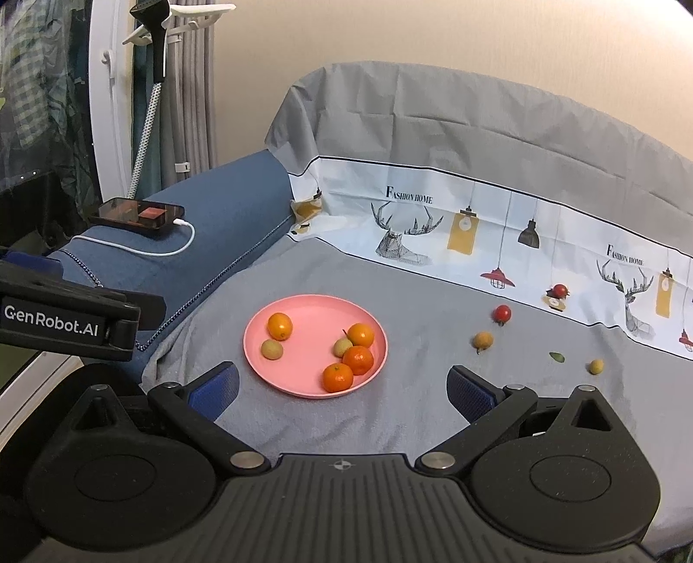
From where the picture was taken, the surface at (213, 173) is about 0.618 m away.
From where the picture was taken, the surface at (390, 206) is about 0.777 m away.
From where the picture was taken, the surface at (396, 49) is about 0.714 m away.
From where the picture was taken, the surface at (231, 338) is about 0.448 m away.
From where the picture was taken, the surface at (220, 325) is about 0.461 m away.
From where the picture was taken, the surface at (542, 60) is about 0.574 m away.
